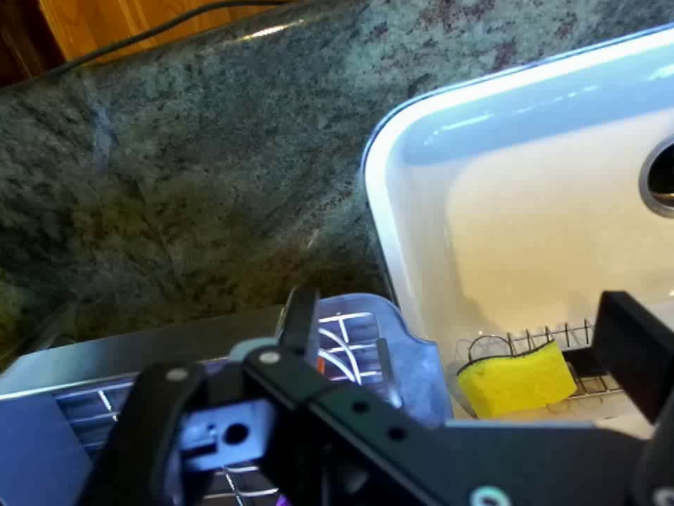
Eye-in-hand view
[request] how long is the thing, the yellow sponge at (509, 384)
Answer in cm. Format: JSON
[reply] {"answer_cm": 11.6}
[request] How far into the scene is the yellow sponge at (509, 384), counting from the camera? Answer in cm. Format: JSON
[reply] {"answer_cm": 57.3}
